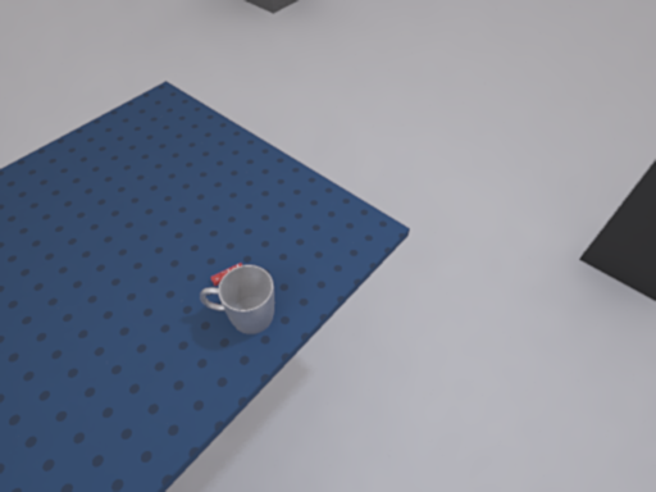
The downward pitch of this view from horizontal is 53°.
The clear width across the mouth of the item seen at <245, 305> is 3 inches.
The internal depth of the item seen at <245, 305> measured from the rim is 4 inches.
